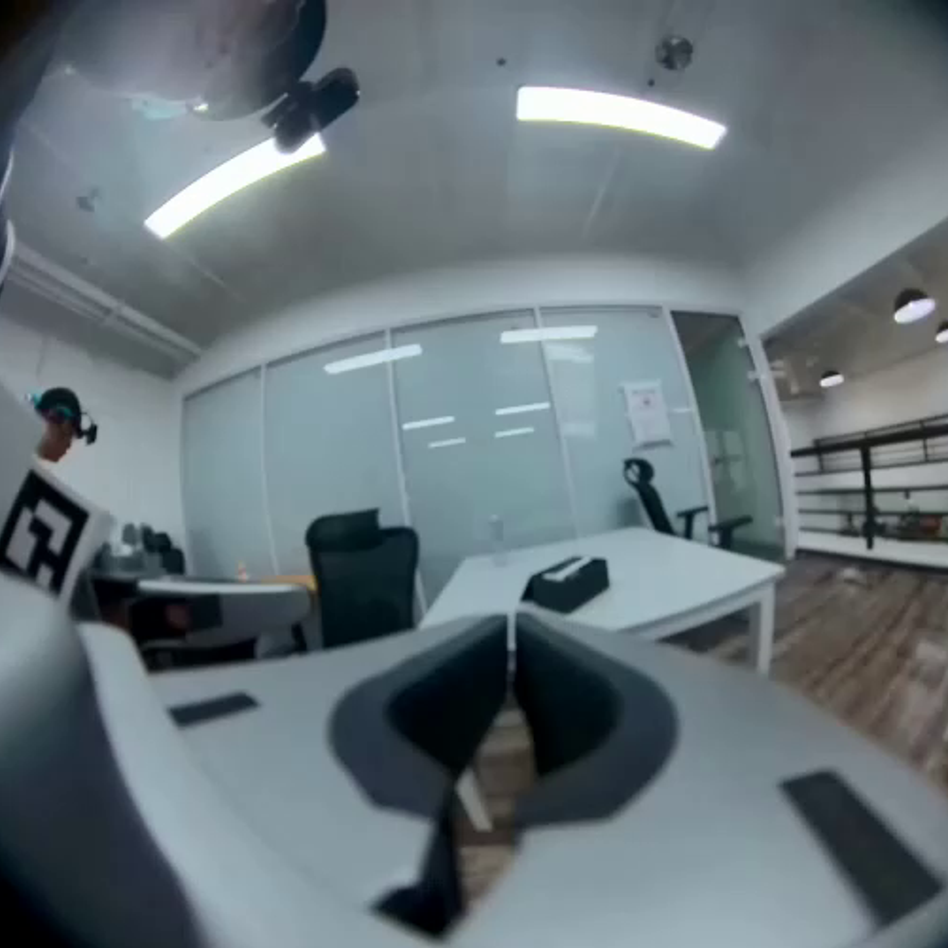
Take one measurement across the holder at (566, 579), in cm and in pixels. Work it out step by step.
Physical size: about 23.6 cm
Edges: (532, 603), (607, 566)
Apparent size = sqrt((607 - 532)^2 + (603 - 566)^2) = 84 px
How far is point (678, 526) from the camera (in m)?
1.858
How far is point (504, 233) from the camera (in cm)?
197.6
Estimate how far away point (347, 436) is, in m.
1.790
